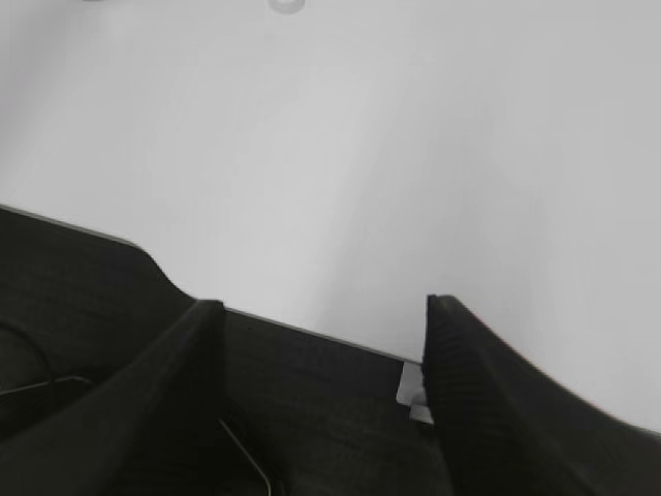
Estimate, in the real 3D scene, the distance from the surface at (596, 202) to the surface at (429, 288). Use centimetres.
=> approximately 13.5 cm
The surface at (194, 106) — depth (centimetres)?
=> approximately 38.3 cm
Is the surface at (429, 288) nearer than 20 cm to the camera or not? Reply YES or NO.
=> NO
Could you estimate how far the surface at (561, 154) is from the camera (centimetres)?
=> approximately 37.1 cm
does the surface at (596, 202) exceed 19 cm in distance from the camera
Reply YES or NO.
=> YES
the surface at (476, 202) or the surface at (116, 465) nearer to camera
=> the surface at (116, 465)
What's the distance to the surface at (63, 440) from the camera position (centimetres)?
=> approximately 6.7 cm
